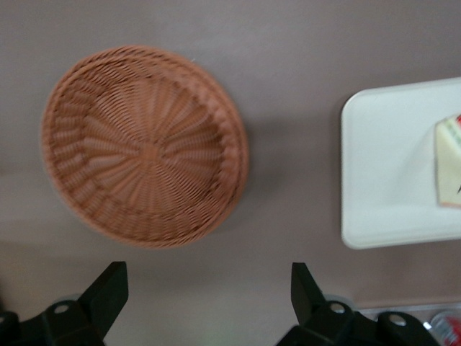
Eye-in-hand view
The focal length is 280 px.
Looking at the reddish-brown wicker basket at x=145, y=145, how wide is it? I need it in centimetres. Return JSON.
Answer: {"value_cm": 28.7}
